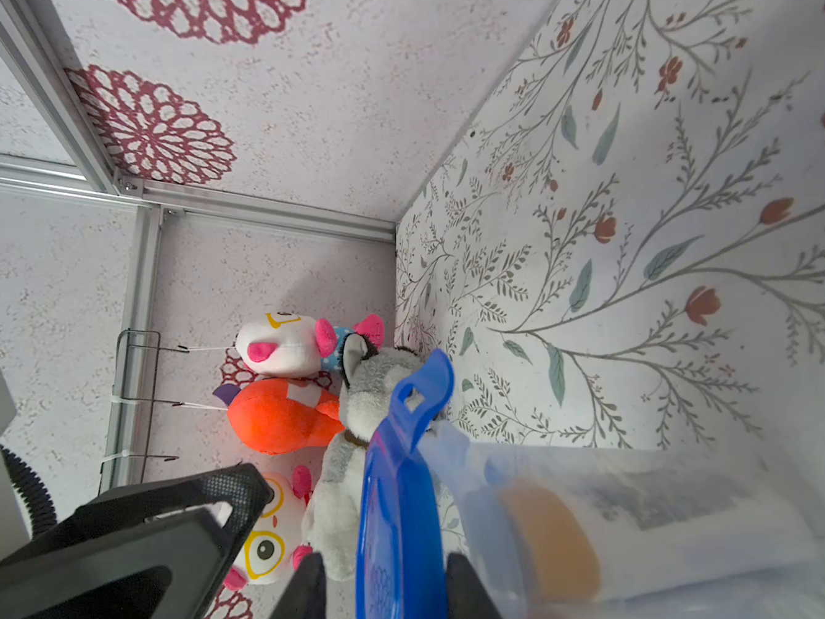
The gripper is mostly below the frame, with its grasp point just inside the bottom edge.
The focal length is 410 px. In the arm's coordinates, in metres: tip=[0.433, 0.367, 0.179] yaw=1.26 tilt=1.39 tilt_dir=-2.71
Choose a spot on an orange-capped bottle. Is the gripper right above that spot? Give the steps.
Orange-capped bottle: pixel (662, 526)
Spot straight below the gripper: (682, 569)
Offset right in the image: about -0.003 m
Offset up in the image: about 0.010 m
Image right, in the arm's axes = (cos(yaw), sin(yaw)) = (cos(1.26), sin(1.26)) = (0.306, 0.952)
Image up, in the arm's axes = (-sin(yaw), cos(yaw)) = (-0.952, 0.306)
Move = offset right * image right + offset up * image up = -0.003 * (0.306, 0.952) + 0.010 * (-0.952, 0.306) = (-0.010, 0.000) m
New position = tip + move = (0.433, 0.367) + (-0.010, 0.000) = (0.423, 0.367) m
Length of the move = sqrt((-0.010)^2 + 0.000^2) = 0.010 m
Lined up (within 0.02 m)? 0.010 < 0.02, so yes
